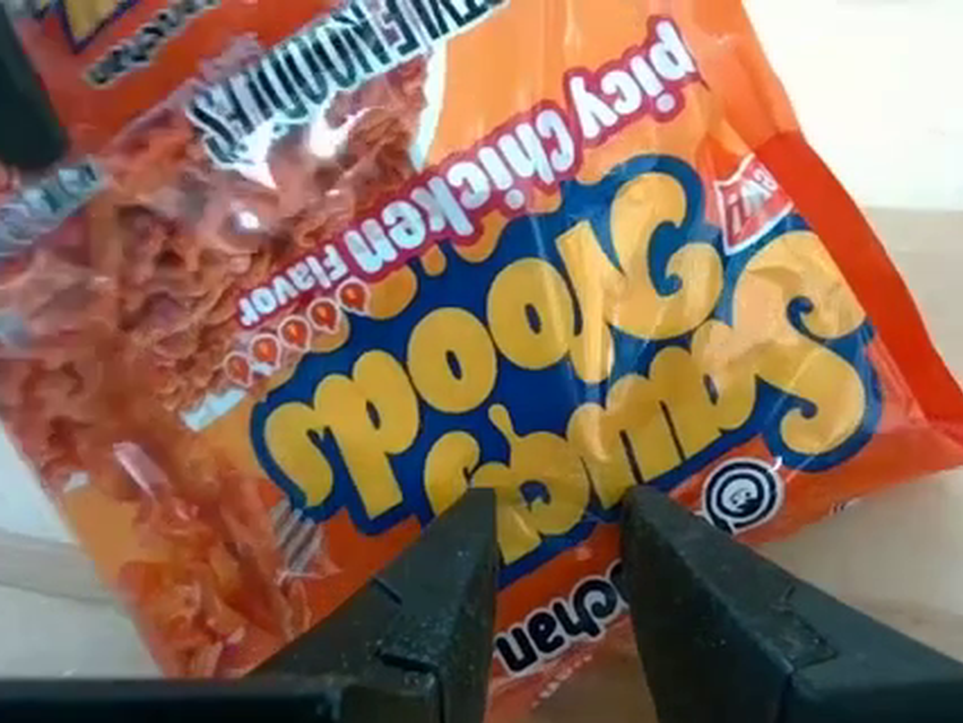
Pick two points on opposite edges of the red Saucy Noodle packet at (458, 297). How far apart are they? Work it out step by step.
Real size: about 13.0 cm
Edges: (92, 552), (773, 79)
Size in pixels = sqrt((773 - 92)^2 + (552 - 79)^2) = 829 px
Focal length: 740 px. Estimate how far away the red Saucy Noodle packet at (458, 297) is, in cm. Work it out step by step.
Depth = focal length * real size / size in pixels = 740 * 13.0 / 829 = 11.6 cm
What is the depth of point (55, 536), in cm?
17.2
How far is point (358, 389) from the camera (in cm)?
11.1
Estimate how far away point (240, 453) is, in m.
0.113
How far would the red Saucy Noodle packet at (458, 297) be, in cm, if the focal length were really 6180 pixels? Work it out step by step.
Depth = focal length * real size / size in pixels = 6180 * 13.0 / 829 = 96.9 cm
